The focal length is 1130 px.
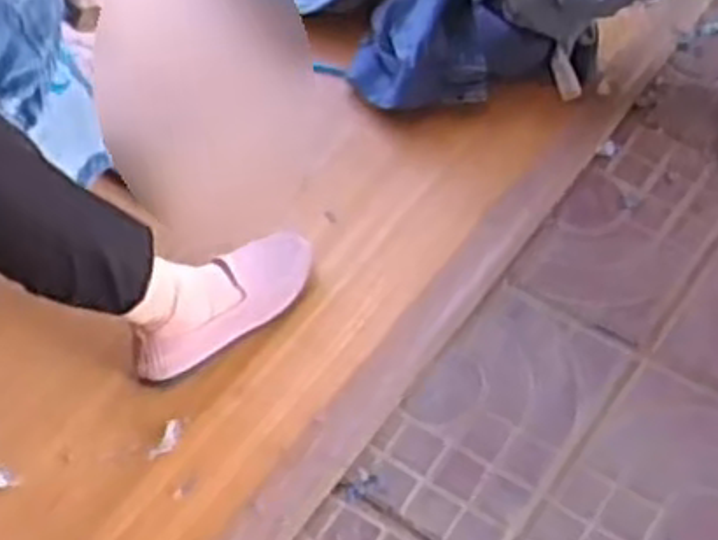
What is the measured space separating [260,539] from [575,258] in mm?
456

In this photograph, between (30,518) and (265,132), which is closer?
(30,518)

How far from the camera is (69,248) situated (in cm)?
97.0

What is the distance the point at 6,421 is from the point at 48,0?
0.419 meters

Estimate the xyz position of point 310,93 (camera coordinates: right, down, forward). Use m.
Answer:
(-0.057, -0.215, 1.419)

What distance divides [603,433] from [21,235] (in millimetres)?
556

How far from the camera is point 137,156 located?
140.2 cm

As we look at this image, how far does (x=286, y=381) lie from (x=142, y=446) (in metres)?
0.154

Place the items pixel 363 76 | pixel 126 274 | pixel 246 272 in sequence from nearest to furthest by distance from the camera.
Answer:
pixel 126 274
pixel 246 272
pixel 363 76

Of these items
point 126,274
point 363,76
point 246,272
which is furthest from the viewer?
point 363,76

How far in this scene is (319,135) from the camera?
1.371m

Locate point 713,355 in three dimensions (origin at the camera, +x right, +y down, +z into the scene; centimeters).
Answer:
(36.7, 8.8, 114.7)

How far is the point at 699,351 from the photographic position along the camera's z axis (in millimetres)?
1152

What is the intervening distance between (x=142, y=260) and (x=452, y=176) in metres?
0.402

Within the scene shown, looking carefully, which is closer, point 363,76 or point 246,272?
point 246,272

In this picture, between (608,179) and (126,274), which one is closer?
(126,274)

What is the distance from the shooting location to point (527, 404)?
3.697 ft

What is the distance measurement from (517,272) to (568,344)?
0.104 metres

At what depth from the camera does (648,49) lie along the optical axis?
4.591ft

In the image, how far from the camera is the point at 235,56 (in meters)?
1.477

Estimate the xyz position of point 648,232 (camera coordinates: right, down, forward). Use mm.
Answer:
(321, -42, 1241)

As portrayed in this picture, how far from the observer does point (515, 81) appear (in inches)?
54.87

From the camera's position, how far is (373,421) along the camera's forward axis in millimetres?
1117
